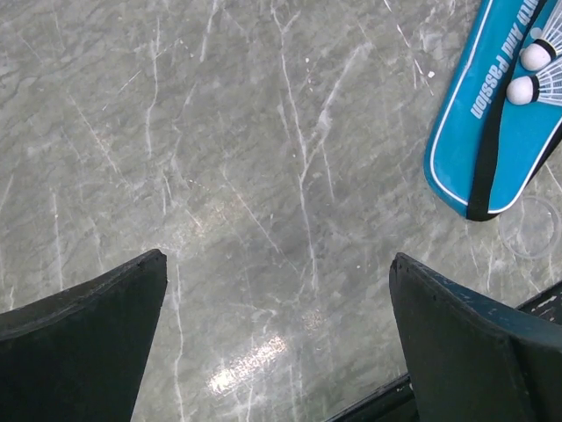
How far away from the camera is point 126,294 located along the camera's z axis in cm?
11.4

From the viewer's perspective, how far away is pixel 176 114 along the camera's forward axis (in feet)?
1.196

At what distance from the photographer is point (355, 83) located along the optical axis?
1.235 feet

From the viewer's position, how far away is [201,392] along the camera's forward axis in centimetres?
36.2

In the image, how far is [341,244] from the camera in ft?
1.223

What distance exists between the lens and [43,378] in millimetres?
77

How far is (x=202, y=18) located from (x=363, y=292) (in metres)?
0.309

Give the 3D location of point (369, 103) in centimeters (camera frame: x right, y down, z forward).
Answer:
(8.9, -10.8, 37.7)

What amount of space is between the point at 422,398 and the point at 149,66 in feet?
1.179

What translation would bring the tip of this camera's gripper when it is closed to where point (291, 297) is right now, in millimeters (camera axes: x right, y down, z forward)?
(12, 66, 220)

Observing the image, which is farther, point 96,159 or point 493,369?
point 96,159

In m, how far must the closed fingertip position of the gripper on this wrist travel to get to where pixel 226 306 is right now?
0.233

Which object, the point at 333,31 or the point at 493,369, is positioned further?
the point at 333,31

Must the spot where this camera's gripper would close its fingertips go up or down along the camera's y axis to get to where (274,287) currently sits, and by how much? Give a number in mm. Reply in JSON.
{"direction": "down", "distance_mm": 55}

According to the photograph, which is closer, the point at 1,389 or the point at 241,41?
the point at 1,389

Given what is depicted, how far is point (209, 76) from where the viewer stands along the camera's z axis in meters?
0.367

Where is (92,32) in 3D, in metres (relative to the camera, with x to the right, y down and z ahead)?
(-0.177, -0.168, 0.361)

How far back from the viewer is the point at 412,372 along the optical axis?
11.8cm

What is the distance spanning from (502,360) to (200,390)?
1.143ft

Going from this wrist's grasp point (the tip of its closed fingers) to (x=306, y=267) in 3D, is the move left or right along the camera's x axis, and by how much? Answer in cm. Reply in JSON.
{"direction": "right", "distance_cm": 2.7}

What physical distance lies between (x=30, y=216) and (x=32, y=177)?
0.037 metres

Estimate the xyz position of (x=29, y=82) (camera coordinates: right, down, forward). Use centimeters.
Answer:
(-23.3, -11.9, 35.6)

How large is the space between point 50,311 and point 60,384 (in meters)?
0.016

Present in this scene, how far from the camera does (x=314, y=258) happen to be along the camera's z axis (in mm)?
371

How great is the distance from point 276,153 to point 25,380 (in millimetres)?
314
